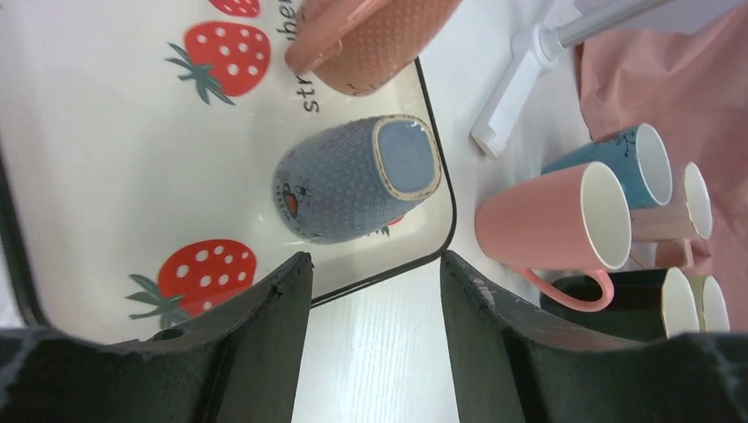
Query: To look directly at the dark pink handle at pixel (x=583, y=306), should a person facing the camera head-on turn left or right?
Result: Left
Query: A card covers exactly one half of the image, right or left. Which half must it be if the dark pink handle is showing?
Result: Left
Query: For a loop over y counting up from 0 in top-left-origin pixel coordinates, which is reached first, the dark pink handle or the blue mug at pixel (x=359, y=174)?
Result: The blue mug
Query: If the strawberry tray at pixel (x=157, y=105) were pushed to the right in the image, would it end up nearer the photo's centre?
Result: Yes
Query: After the wrist spins the camera 360 degrees about its viewing axis, where does the strawberry tray at pixel (x=157, y=105) appear, left or right?
Result: Left
Query: Would a left-to-right scan of this photo reach the glossy ceramic pink mug at pixel (x=554, y=224) before the blue mug at pixel (x=359, y=174)?
Result: No
